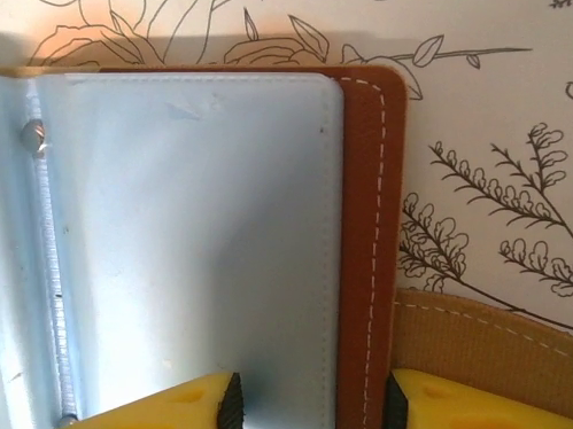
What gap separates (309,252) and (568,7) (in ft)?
0.193

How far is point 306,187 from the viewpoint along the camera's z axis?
78mm

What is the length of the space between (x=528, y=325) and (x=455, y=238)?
0.82 inches

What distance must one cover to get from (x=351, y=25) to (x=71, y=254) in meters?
0.075

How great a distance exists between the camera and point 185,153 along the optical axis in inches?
3.32

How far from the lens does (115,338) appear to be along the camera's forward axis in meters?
0.101

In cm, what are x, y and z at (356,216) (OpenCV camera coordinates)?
(1.2, 0.0, 7.9)

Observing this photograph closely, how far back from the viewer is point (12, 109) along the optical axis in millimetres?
95

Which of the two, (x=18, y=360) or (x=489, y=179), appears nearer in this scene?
(x=489, y=179)

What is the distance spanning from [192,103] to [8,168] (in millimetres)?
45

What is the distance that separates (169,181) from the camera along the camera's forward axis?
87mm

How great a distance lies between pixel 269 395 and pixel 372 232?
0.041 meters

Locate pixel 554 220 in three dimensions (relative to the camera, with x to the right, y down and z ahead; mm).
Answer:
(47, 1, 77)

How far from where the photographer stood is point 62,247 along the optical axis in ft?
0.330

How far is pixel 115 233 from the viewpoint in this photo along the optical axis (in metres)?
0.094

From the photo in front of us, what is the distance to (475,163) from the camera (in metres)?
0.079

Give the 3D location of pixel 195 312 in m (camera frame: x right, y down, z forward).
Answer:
(-0.018, 0.020, 0.092)

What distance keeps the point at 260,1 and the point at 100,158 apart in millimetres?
44

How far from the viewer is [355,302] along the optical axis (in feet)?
0.270

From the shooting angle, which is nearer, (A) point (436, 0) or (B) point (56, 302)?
(A) point (436, 0)

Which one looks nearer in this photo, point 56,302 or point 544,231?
point 544,231
